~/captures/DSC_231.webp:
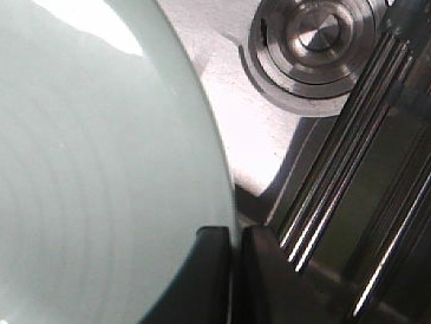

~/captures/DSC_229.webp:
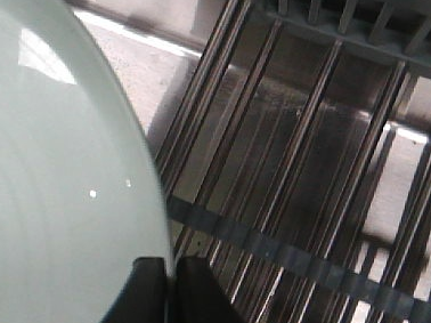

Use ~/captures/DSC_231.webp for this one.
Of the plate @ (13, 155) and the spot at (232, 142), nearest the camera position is the plate @ (13, 155).
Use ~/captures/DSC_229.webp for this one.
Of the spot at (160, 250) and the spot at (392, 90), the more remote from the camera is the spot at (392, 90).
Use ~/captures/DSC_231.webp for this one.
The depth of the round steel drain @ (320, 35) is 43.7 centimetres.
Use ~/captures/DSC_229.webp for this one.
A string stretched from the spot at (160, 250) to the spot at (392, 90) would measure 20.0 centimetres.
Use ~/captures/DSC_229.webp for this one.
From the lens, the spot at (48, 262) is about 14.3 centimetres away.
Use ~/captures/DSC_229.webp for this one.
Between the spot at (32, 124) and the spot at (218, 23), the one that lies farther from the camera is the spot at (218, 23).
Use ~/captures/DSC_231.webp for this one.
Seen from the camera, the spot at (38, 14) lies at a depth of 14.3 centimetres.
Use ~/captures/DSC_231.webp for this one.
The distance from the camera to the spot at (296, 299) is 8.9 centimetres.
